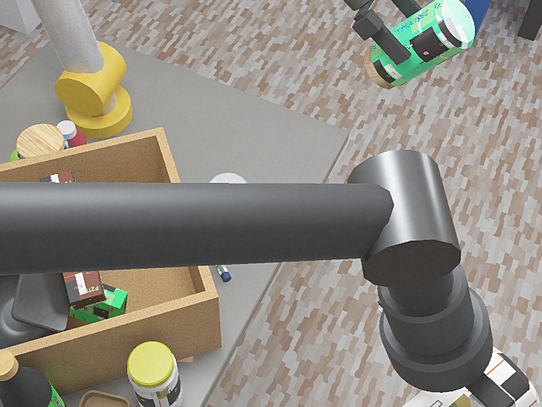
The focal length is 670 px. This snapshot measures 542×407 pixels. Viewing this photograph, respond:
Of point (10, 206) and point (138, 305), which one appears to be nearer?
point (10, 206)

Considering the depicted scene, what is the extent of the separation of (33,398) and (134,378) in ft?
0.392

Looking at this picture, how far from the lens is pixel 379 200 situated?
0.384 m

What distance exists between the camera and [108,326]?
83.9 cm

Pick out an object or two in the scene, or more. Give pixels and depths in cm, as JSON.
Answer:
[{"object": "bottle", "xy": [29, 398], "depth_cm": 79.8}, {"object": "jar", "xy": [423, 41], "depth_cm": 85.5}]

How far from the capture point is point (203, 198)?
0.344m

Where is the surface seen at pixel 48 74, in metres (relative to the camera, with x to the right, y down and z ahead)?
(-0.433, -0.250, 1.308)

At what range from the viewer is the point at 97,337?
84.6cm

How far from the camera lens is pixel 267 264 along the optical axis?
1.090 meters

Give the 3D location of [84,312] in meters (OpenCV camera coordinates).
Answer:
(-0.264, 0.155, 0.955)

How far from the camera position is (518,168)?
226.0 cm

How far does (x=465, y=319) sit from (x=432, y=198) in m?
0.116

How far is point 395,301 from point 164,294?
64.8 centimetres

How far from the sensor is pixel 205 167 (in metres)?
1.195

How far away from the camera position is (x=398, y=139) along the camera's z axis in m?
2.312

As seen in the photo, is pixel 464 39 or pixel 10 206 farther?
pixel 464 39

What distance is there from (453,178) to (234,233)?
1.983 m

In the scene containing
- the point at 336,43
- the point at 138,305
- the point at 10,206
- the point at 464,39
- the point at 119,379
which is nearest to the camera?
the point at 10,206
